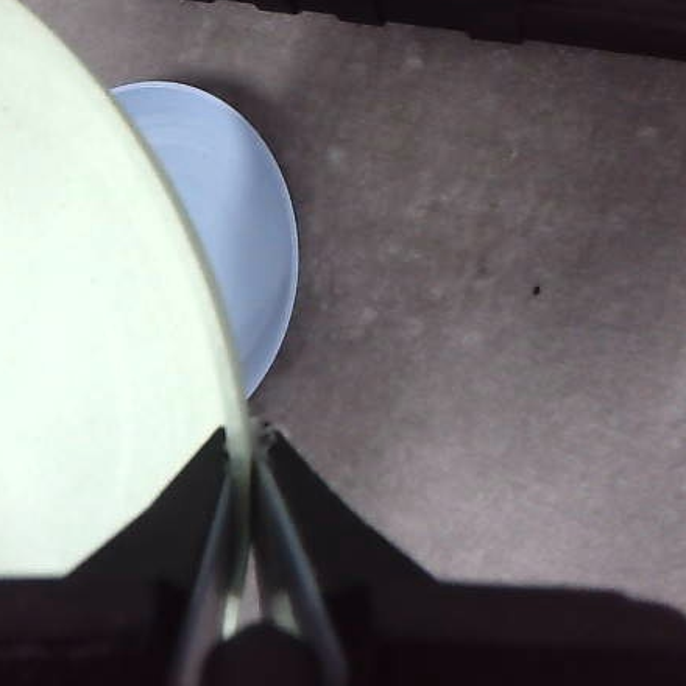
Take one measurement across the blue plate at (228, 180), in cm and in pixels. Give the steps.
Actual span ≈ 14.5 cm
Opposite edges: (174, 84), (285, 330)
Apparent span = √((285 - 174)² + (330 - 84)²) = 270 px
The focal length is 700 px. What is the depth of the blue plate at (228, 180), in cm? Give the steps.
Depth = focal length · actual span / apparent span = 700 · 14.5 / 270 = 37.6 cm
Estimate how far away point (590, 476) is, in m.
0.29
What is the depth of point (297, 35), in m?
0.37
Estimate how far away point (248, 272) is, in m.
0.37
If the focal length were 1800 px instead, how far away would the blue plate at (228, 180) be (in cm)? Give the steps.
Depth = focal length · actual span / apparent span = 1800 · 14.5 / 270 = 96.7 cm
